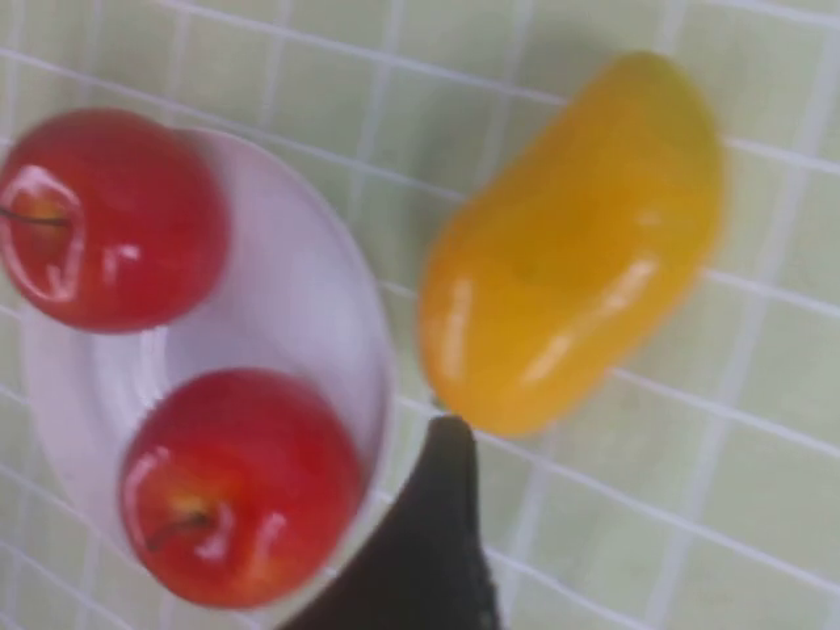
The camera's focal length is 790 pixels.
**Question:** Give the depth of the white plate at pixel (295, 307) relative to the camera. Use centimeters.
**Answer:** 33.6

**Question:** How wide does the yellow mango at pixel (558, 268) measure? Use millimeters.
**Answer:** 69

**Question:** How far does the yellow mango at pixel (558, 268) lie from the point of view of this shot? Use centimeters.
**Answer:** 23.2

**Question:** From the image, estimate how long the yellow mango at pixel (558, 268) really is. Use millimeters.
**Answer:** 117

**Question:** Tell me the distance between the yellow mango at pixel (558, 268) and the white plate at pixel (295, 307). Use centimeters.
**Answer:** 13.9

